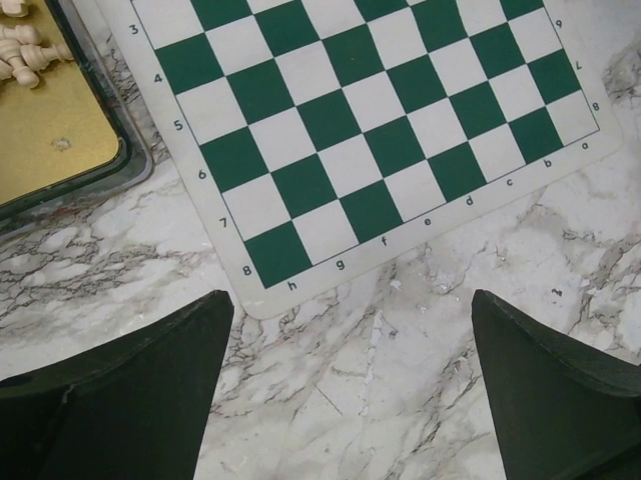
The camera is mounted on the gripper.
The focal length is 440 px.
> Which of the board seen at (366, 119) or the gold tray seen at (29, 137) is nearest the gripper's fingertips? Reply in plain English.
My pick is the board.
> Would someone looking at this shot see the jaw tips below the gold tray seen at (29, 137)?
Yes.
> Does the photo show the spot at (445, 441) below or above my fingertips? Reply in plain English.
The spot at (445, 441) appears below the fingertips in the photo.
